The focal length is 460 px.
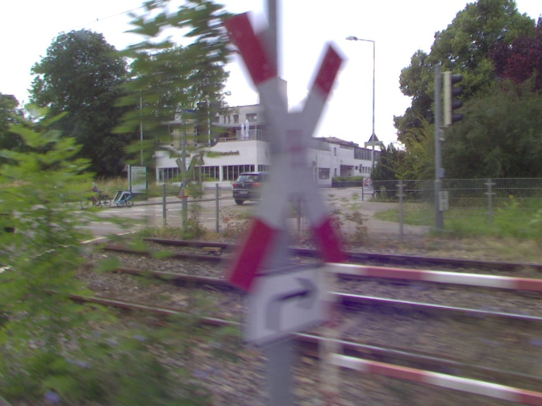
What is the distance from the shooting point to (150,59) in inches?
102

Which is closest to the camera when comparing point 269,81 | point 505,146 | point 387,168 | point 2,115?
point 269,81

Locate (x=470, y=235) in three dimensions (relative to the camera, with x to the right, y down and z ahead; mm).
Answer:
(4081, 644, 9067)

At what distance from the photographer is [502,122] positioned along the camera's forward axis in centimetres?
1381

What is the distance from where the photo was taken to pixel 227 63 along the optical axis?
2949mm

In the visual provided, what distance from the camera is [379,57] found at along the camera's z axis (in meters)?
2.26

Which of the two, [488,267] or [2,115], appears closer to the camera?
[488,267]

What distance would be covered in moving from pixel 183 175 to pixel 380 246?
703 centimetres

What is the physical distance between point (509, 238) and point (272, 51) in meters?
8.00

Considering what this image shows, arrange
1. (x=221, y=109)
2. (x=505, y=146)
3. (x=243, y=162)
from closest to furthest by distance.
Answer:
(x=221, y=109)
(x=505, y=146)
(x=243, y=162)

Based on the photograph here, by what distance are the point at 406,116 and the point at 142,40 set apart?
1553 inches

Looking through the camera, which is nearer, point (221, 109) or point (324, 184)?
point (324, 184)

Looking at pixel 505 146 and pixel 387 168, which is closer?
pixel 505 146

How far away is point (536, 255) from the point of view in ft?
25.4

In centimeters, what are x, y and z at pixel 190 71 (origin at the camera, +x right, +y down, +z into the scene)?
(-48, -77, 281)

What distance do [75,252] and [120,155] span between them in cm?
5248

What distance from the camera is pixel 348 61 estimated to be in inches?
93.8

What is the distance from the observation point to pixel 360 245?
9.58m

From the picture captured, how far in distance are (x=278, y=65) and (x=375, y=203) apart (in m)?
20.3

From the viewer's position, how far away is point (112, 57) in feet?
8.61

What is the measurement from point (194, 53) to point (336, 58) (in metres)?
1.04

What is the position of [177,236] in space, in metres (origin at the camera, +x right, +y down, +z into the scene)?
(-2.46, 0.83, 12.52)

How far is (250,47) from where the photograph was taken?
1994 millimetres
